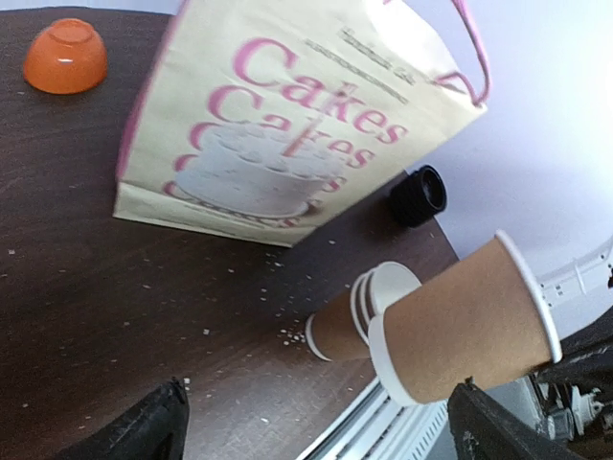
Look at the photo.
Suppose the cup is slid to the left in the camera's view while the gripper stays still. Relative to the gripper, is the cup moving toward it or away from it? Toward it
Turn this photo upside down. Is the cup then to the left or right of the gripper? Left
If the image were mistakenly rotated 180 degrees, which side of centre would the orange bowl near column 67, row 55 land on, right or left? Right
